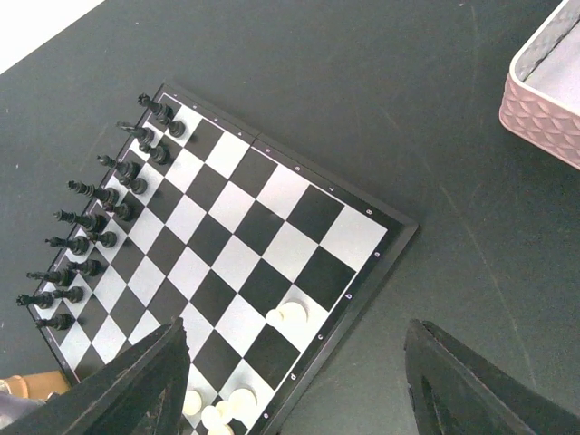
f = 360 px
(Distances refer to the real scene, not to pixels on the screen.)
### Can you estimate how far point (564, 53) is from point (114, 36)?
46.6 centimeters.

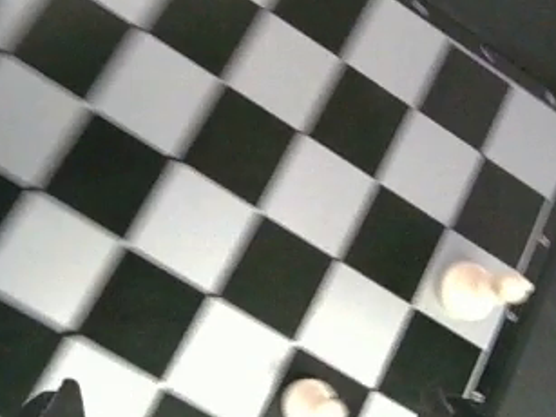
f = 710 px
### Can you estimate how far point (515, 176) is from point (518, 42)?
6.2 centimeters.

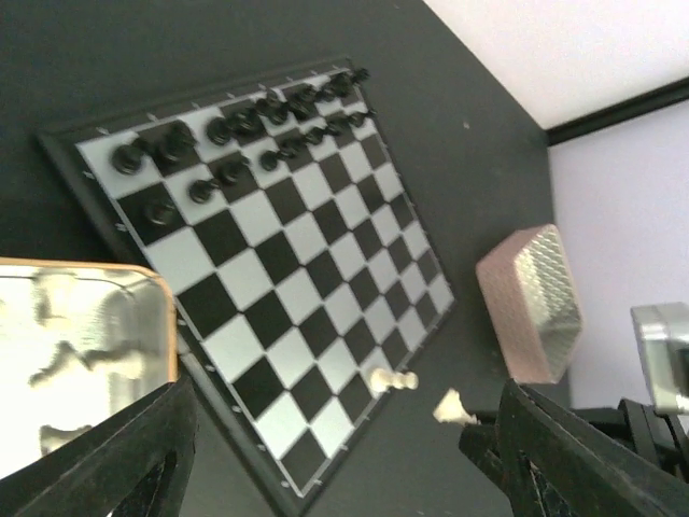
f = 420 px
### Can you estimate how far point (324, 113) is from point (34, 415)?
29.0 centimeters.

